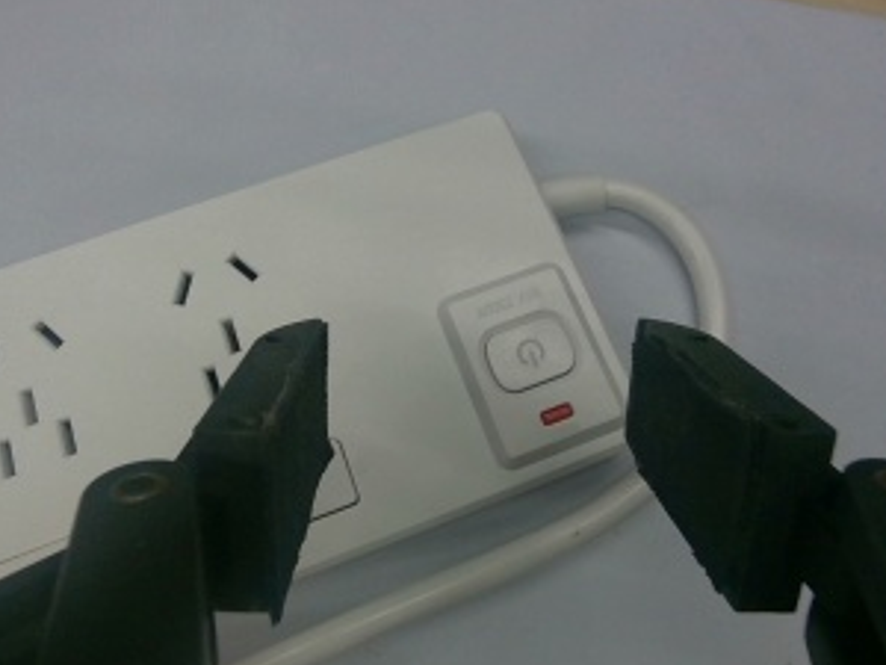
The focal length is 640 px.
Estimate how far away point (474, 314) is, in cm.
13.7
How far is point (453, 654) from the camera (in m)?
0.141
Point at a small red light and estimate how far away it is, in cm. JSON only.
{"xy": [559, 412], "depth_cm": 13.1}
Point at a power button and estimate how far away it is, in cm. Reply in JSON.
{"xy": [530, 350], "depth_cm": 13.4}
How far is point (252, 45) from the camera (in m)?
0.190
